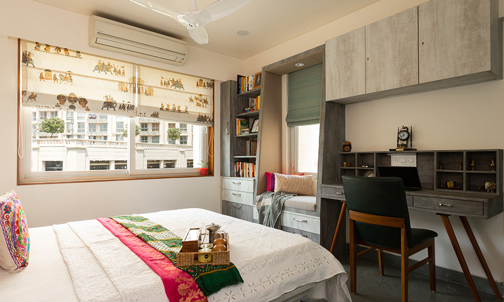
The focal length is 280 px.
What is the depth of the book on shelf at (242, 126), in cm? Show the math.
Edge pixels: (239, 118), (239, 135)
True size ~ 26.0 cm
Size in pixels = 135 - 118 = 17 px
Depth = focal length * true size / size in pixels = 280 * 26.0 / 17 = 428.2 cm
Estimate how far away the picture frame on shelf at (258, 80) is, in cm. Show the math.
Edge pixels: (258, 72), (256, 88)
True size ~ 24.3 cm
Size in pixels = sqrt((258 - 256)**2 + (88 - 72)**2) = 16 px
Depth = focal length * true size / size in pixels = 280 * 24.3 / 16 = 425.2 cm
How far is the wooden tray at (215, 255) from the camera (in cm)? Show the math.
Edge pixels: (176, 254), (229, 252)
True size ~ 26.6 cm
Size in pixels = sqrt((229 - 176)**2 + (254 - 252)**2) = 53 px
Depth = focal length * true size / size in pixels = 280 * 26.6 / 53 = 140.5 cm
